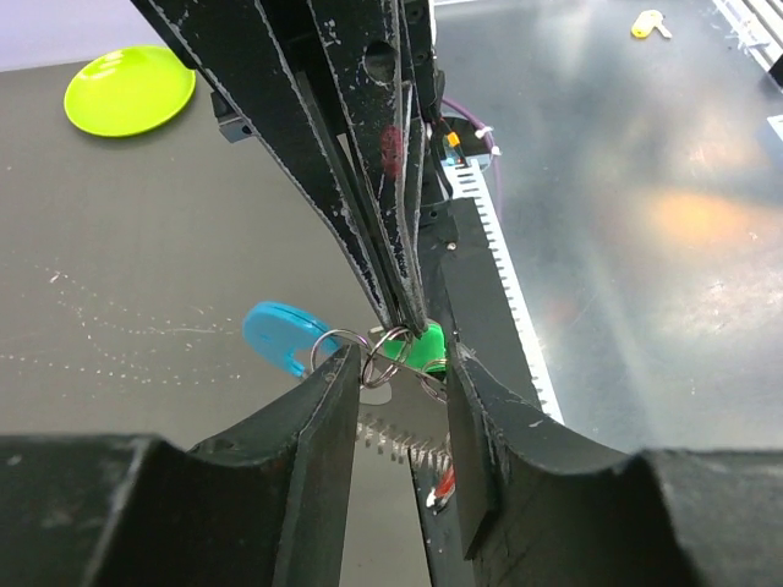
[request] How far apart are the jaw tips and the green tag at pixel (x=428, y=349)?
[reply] roughly 10 mm
